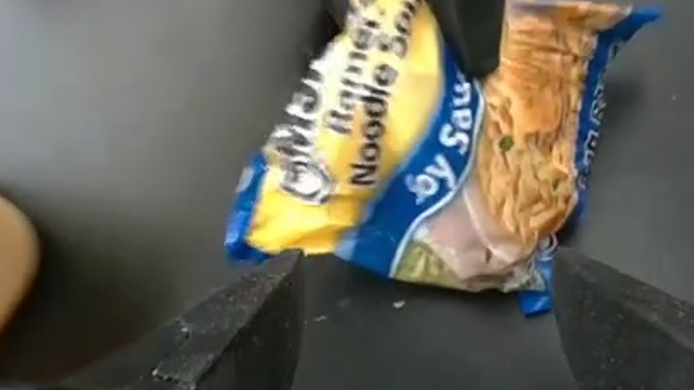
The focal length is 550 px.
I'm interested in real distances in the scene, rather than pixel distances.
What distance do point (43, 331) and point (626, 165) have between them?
0.803 ft

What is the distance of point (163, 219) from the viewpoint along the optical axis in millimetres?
245

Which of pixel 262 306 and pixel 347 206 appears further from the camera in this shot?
pixel 347 206

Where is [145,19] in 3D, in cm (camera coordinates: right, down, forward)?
(-10.9, -9.5, 30.0)

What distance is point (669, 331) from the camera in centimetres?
6.8

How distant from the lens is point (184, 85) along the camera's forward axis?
27.1cm

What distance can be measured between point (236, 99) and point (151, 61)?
62 mm

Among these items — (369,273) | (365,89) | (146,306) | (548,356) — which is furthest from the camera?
(146,306)

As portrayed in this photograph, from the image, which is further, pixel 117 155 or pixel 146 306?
pixel 117 155

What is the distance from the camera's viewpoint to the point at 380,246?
0.546ft

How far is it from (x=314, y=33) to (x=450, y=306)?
14.1 cm

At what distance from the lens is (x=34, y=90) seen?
309 millimetres

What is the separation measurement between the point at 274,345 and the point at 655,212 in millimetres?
146

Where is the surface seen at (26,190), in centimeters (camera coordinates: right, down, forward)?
(-15.9, -0.2, 28.1)

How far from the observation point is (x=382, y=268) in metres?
0.17

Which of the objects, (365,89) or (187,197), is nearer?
(365,89)

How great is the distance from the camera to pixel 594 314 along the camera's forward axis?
86 millimetres

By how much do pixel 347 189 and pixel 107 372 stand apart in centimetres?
10.2

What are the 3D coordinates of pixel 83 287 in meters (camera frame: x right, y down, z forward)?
(-0.114, 0.040, 0.246)

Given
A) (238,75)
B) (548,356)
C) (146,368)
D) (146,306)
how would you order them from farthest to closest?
(238,75) > (146,306) > (548,356) > (146,368)

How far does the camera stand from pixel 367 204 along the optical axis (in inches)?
6.44

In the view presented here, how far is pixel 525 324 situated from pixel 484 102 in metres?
0.07

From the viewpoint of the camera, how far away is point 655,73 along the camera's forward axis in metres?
0.19
